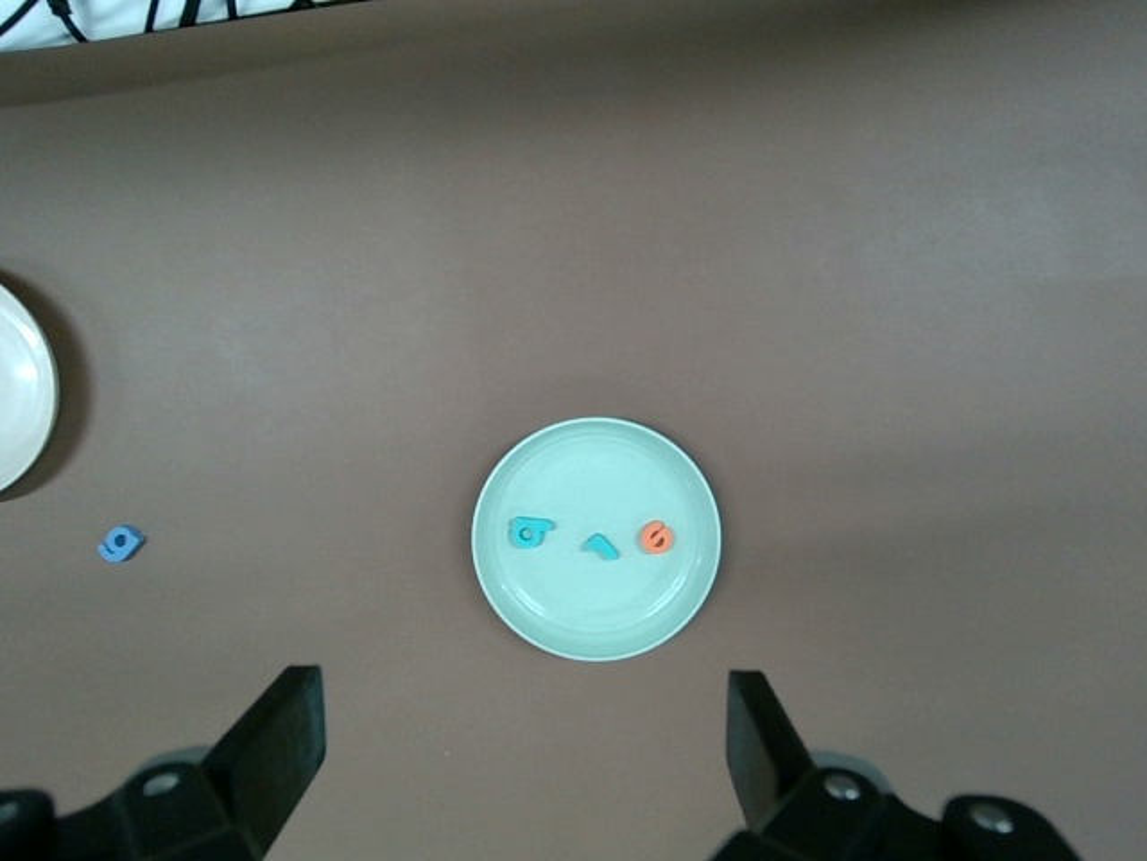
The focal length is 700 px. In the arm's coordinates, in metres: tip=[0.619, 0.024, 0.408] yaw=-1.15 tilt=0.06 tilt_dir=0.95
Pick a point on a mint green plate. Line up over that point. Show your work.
Mint green plate: at (595, 476)
Spot straight below the gripper: (576, 476)
Error right in the picture ~ 0.016 m
Error up in the picture ~ -0.001 m
Picture right, in the arm's axes = (cos(yaw), sin(yaw)) = (cos(-1.15), sin(-1.15)) = (0.408, -0.913)
Picture up, in the arm's axes = (-sin(yaw), cos(yaw)) = (0.913, 0.408)
Move = error right * picture right + error up * picture up = 0.016 * (0.408, -0.913) + (-0.001) * (0.913, 0.408) = (0.006, -0.015) m
Target = tip + move = (0.619, 0.024) + (0.006, -0.015) = (0.625, 0.009) m
Distance to move = sqrt(0.006**2 + (-0.015)**2) = 0.016 m
Lined up before moving (within 0.02 m)? 0.016 < 0.02, so yes
